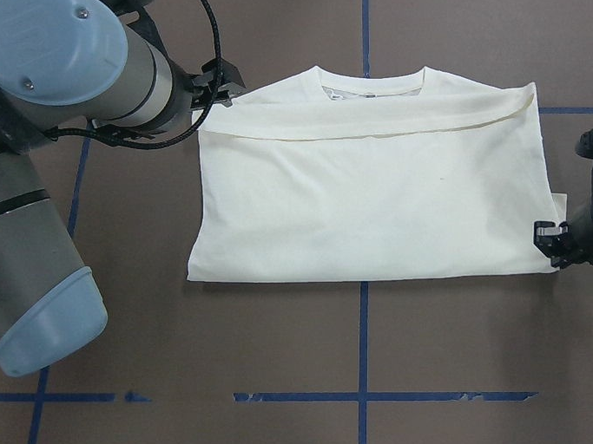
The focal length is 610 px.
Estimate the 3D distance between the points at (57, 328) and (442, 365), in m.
0.487
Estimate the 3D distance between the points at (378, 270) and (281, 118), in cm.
26.4
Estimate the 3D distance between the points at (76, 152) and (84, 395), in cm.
33.5
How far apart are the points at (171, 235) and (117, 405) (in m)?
0.221
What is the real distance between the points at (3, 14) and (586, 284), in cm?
71.3
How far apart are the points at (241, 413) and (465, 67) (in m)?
0.579
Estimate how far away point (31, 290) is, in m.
0.395
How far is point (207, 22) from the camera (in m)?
0.950
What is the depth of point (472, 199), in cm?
82.5
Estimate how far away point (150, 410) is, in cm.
74.6
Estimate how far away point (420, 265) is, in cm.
79.3
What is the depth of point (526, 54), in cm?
93.7
